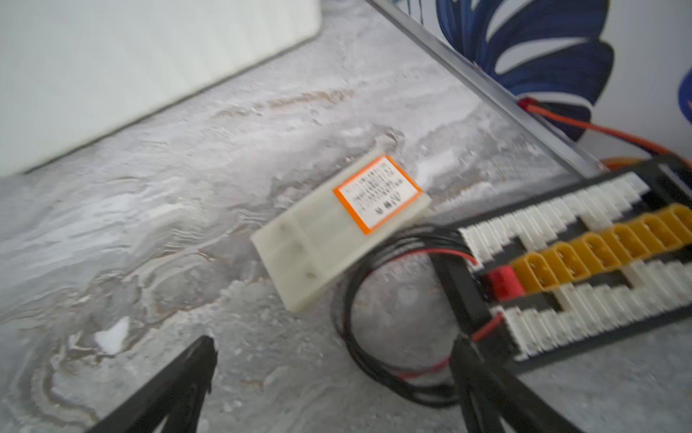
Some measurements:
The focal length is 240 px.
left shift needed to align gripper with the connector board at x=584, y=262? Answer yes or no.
no
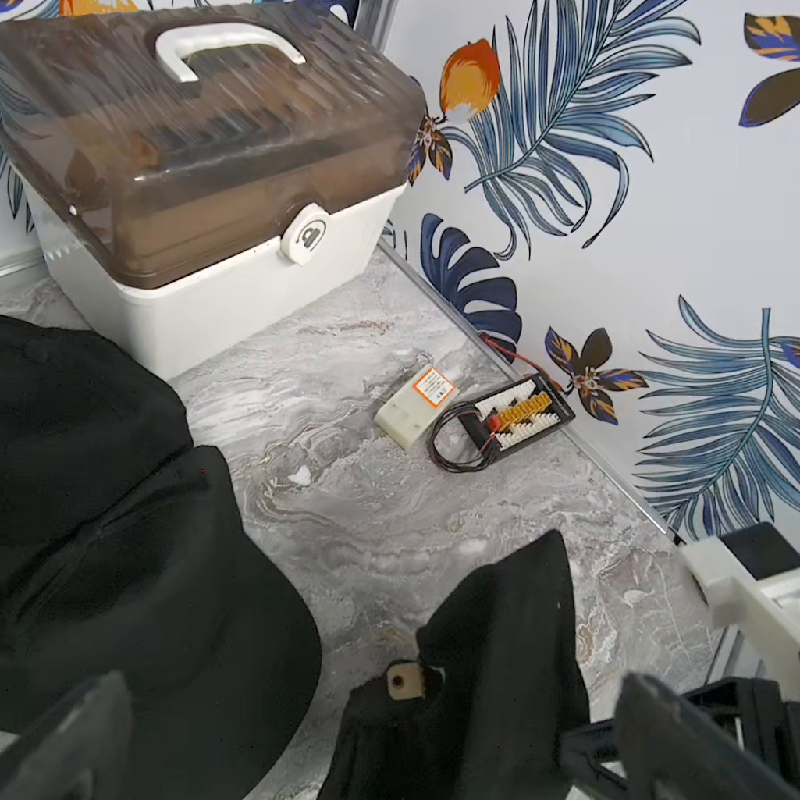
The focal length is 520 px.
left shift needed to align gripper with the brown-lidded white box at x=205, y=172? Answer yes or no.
yes
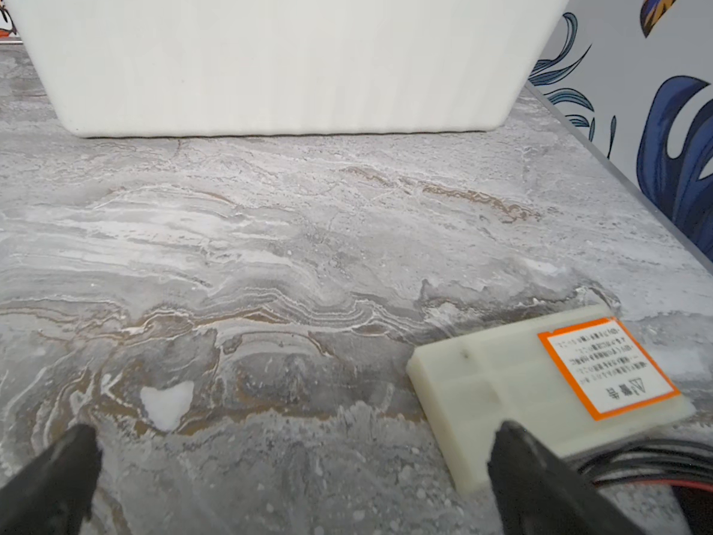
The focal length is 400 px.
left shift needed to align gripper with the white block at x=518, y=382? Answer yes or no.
no
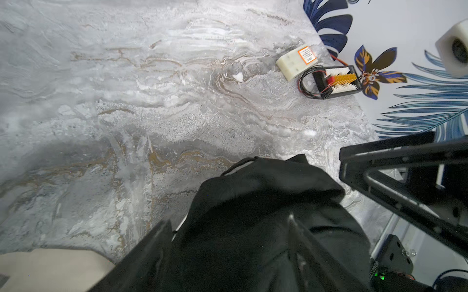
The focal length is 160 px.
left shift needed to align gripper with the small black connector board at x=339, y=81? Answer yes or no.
no
